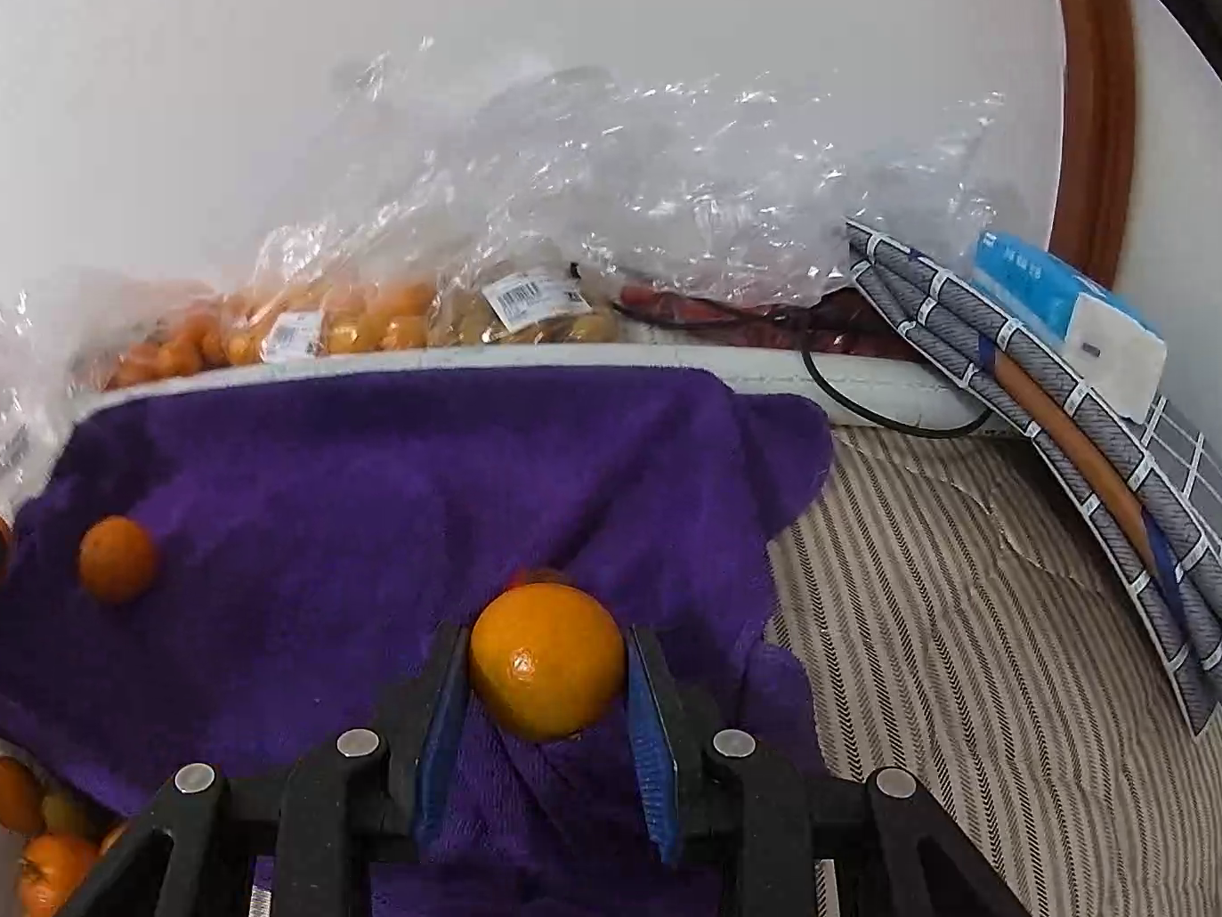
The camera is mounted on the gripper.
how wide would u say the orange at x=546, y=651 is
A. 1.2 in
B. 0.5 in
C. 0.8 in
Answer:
A
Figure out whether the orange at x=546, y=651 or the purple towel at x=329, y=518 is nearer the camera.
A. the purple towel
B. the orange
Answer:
B
